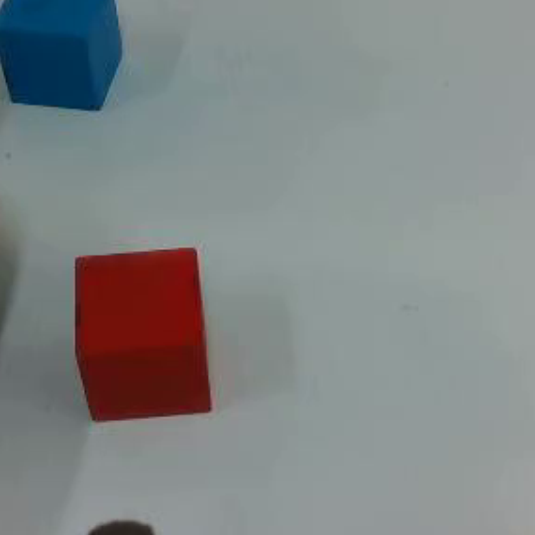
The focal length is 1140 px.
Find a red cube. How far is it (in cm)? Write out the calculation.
Location: (143, 333)
Edges: (133, 251), (147, 418)
Size in pixels = sqrt((147 - 133)^2 + (418 - 251)^2) = 168 px
Physical size ≈ 6.8 cm
Depth = focal length * physical size / size in pixels = 1140 * 6.8 / 168 = 46.1 cm
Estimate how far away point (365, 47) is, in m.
0.612
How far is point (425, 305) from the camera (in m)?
0.497
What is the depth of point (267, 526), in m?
0.433
